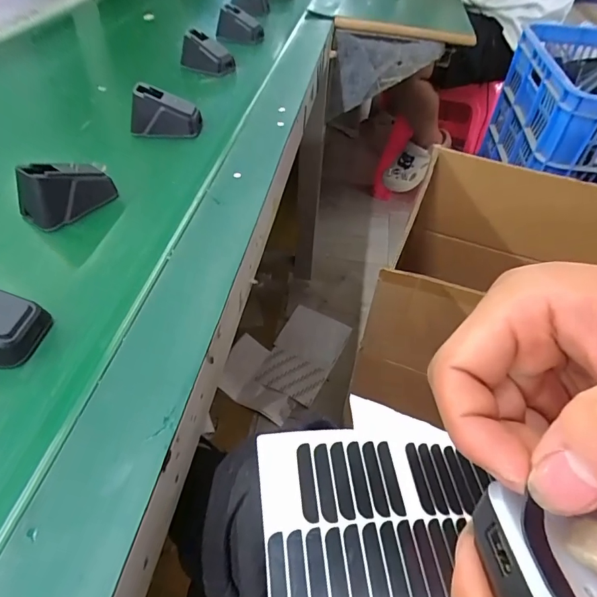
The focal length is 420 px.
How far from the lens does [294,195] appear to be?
106.2 cm

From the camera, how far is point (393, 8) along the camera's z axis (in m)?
1.11

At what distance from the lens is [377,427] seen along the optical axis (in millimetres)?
243

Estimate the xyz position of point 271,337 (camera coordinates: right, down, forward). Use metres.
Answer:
(-0.078, 0.114, 1.243)

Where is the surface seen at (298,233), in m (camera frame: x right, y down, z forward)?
(-0.001, -0.178, 1.156)

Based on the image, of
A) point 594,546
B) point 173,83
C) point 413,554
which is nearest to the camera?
point 594,546

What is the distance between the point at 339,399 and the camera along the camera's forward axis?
3.720ft

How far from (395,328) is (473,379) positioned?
49.7 centimetres

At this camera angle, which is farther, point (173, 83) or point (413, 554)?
point (173, 83)

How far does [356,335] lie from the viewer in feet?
4.06

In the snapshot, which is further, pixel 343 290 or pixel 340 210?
pixel 340 210

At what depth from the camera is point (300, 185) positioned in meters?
1.04

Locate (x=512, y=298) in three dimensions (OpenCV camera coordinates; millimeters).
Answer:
(71, 0, 141)

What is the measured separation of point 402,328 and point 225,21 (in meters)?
0.56

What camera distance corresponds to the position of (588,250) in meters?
0.77

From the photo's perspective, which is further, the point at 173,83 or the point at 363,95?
the point at 173,83

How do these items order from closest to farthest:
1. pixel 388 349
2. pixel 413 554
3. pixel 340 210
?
1. pixel 413 554
2. pixel 388 349
3. pixel 340 210

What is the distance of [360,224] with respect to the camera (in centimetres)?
154.4

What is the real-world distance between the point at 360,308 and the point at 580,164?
0.70 meters

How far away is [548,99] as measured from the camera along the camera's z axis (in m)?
0.71

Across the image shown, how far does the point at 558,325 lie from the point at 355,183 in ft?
5.43

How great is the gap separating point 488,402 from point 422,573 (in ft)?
0.38

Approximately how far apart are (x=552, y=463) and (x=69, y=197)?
353 millimetres
